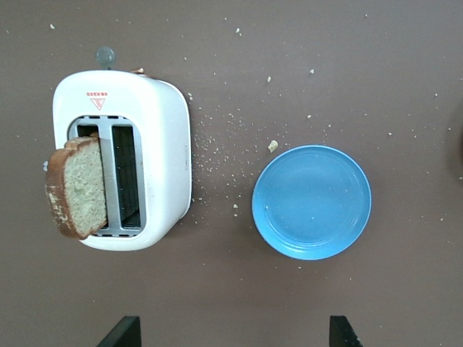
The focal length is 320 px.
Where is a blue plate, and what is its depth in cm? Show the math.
Pixel: (312, 200)
Opposite edges: (252, 202), (370, 202)
Size in pixels = 370 - 252 = 118 px
Real size ≈ 19.7 cm
Distance from the camera = focal length · real size / size in pixels = 320 · 19.7 / 118 = 53.4 cm
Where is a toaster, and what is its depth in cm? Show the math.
Pixel: (136, 111)
Opposite edges: (117, 71), (131, 249)
Size in pixels = √((131 - 117)² + (249 - 71)²) = 179 px
Real size ≈ 21.6 cm
Distance from the camera = focal length · real size / size in pixels = 320 · 21.6 / 179 = 38.6 cm
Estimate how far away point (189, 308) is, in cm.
61.1
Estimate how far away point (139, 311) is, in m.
0.61
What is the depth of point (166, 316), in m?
0.62
